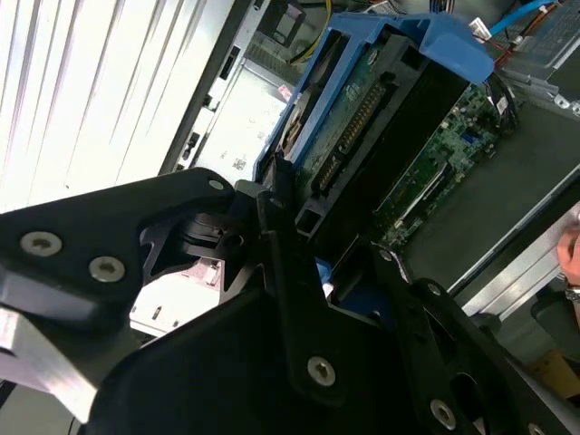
the disk at pixel x=381, y=109 camera distance ... 11.4 centimetres
the spot at pixel x=186, y=351 depth estimate ... 6.3 centimetres
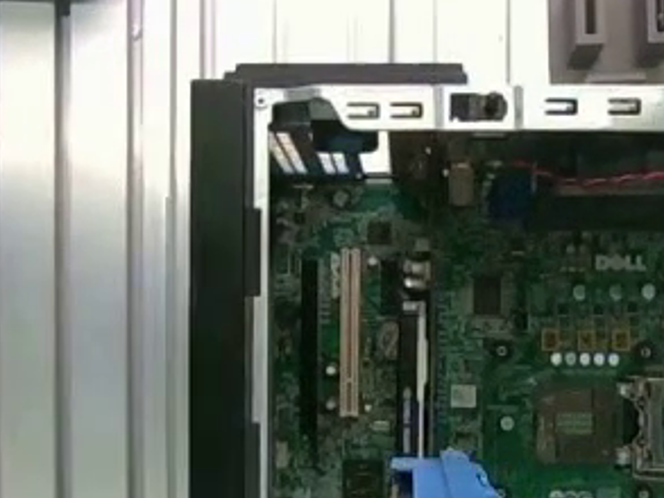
the spot at pixel x=202, y=195 camera distance ... 32.1 centimetres
the silver slatted table at pixel x=21, y=385 depth estimate ... 50.0 centimetres
